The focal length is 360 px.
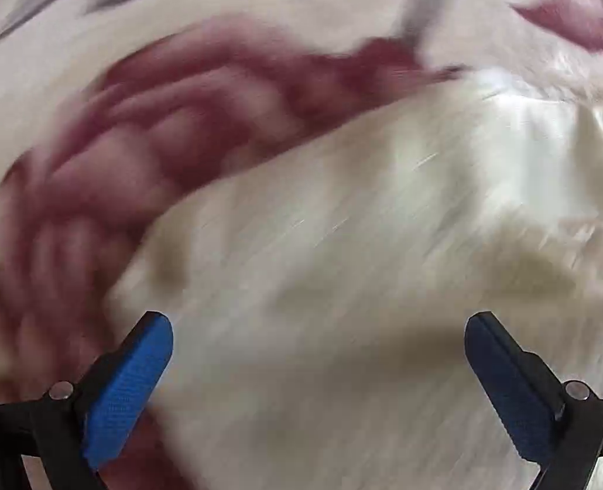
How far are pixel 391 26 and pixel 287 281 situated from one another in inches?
5.94

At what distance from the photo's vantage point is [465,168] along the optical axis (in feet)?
0.467

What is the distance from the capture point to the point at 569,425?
5.2 centimetres

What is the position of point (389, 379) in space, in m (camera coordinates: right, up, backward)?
(0.037, -0.059, -0.143)

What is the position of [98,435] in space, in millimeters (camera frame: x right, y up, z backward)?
(-44, -43, -61)

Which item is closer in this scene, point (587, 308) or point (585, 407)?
point (585, 407)

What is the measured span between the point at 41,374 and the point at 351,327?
0.213 metres

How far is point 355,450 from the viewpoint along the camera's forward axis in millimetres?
142

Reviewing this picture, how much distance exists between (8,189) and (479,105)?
0.322 meters

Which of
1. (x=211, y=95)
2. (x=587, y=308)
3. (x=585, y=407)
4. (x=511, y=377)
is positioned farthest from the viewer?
(x=211, y=95)

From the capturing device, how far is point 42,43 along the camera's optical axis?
21.7cm

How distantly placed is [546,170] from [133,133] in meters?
0.225

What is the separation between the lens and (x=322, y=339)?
149 millimetres

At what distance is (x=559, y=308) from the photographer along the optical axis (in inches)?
5.15

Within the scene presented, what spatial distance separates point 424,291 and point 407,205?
0.121 ft

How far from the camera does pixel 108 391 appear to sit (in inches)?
2.75

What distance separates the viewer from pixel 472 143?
0.143 meters

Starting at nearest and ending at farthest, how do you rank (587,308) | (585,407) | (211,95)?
(585,407) → (587,308) → (211,95)

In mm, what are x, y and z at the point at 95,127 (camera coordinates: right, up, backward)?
(-133, 72, -193)

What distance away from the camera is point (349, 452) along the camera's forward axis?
142 mm

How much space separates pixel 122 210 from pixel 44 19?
24.1 centimetres

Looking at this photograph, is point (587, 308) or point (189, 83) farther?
point (189, 83)

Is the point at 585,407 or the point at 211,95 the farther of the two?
the point at 211,95
